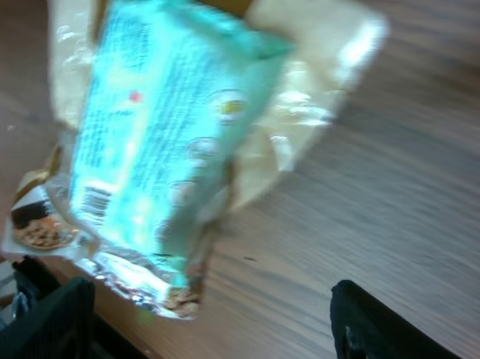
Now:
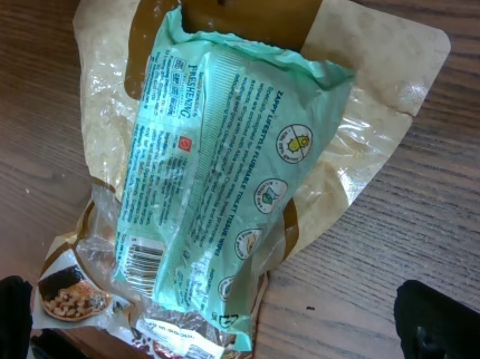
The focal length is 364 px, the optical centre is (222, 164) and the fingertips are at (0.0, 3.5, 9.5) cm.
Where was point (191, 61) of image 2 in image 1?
[144, 19]
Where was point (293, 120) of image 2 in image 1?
[228, 85]
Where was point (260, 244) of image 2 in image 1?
[200, 196]
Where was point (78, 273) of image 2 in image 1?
[49, 207]
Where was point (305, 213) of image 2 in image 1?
[244, 172]
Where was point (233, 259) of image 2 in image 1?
[168, 205]
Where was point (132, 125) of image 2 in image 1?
[91, 74]
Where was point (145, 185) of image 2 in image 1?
[99, 132]
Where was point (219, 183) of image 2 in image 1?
[161, 136]
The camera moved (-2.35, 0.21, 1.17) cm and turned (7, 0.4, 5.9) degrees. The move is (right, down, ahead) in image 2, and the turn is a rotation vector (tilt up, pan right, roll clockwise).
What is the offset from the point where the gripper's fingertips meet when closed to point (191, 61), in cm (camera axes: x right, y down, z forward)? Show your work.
Match in image 1: (144, 19)
Lens distortion: small
Corrected for the turn = (144, 19) rotated by (-7, -0.4, -5.9) degrees = (133, 77)
Parallax in x = 133 - 191 = -58 px
Pixels from centre = 133 - 222 = -89 px
Depth = (focal length * move right - pixels from centre * move ahead) / parallax = (364 * (-2.35) - (-89) * 1.17) / (-58) = (-855.4 - (-104.13)) / (-58) = -751.27 / (-58) = 13.0 cm
Right of the camera = (x - centre x) * depth / focal length = (191 - 222) * 13.0 / 364 = -1.1 cm
Down from the camera = (y - centre y) * depth / focal length = (61 - 164) * 13.0 / 364 = -3.7 cm
From the fingertips = (right, down, depth) - fingertips = (-1.1, -3.7, 13.0) - (0.0, 3.5, 9.5) = (-1.1, -7.2, 3.5) cm
Would closing now pinch that exact spot? no
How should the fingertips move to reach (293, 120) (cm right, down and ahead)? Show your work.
Match in image 1: (228, 85)
Lens distortion: small
Corrected for the turn = (228, 85) rotated by (-7, -0.4, -5.9) degrees = (220, 130)
Parallax in x = 220 - 293 = -73 px
Pixels from centre = 220 - 222 = -2 px
Depth = (focal length * move right - pixels from centre * move ahead) / parallax = (364 * (-2.35) - (-2) * 1.17) / (-73) = (-855.4 - (-2.34)) / (-73) = -853.06 / (-73) = 11.7 cm
Right of the camera = (x - centre x) * depth / focal length = (293 - 222) * 11.7 / 364 = 2.3 cm
Down from the camera = (y - centre y) * depth / focal length = (120 - 164) * 11.7 / 364 = -1.4 cm
From the fingertips = (right, down, depth) - fingertips = (2.3, -1.4, 11.7) - (0.0, 3.5, 9.5) = (2.3, -4.9, 2.2) cm
Would closing now pinch that exact spot? no
